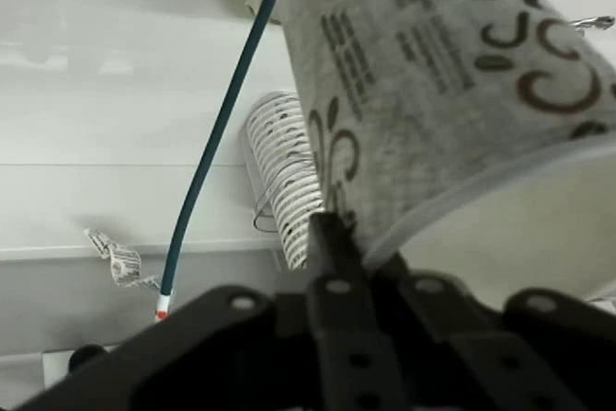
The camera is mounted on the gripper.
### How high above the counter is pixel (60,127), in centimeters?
0.0

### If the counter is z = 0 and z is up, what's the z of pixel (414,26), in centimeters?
33.8

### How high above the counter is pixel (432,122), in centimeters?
36.6

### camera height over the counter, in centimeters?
44.6

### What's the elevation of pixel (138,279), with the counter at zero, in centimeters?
13.6

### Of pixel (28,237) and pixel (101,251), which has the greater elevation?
pixel (101,251)

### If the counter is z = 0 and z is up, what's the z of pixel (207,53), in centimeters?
0.0

